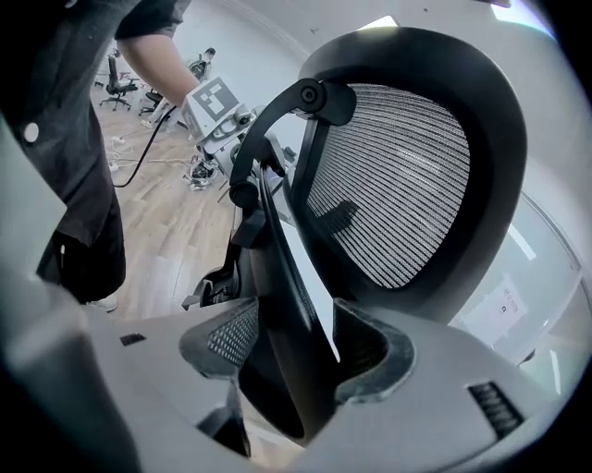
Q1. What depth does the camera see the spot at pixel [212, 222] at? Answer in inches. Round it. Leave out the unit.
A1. 49

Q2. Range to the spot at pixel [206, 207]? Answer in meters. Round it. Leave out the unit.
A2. 1.29

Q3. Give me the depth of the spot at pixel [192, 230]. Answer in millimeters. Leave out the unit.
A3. 1025

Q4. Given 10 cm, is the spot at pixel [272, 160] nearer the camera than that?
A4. nope

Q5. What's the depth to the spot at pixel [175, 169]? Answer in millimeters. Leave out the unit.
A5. 1223

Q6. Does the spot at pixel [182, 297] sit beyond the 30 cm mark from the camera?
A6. yep

